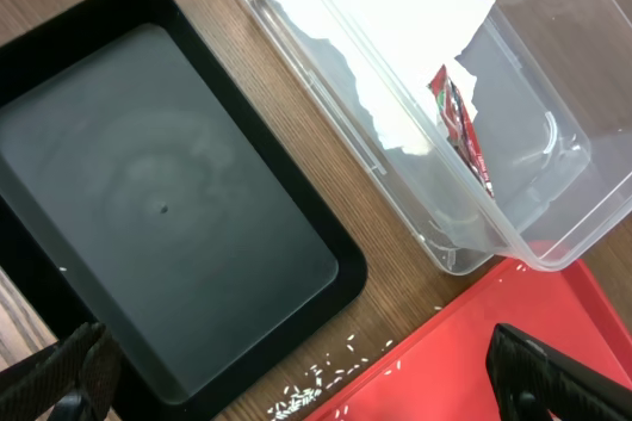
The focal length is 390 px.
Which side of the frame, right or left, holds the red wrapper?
right

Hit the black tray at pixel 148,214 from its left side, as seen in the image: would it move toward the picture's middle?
yes

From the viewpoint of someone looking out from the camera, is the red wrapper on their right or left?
right

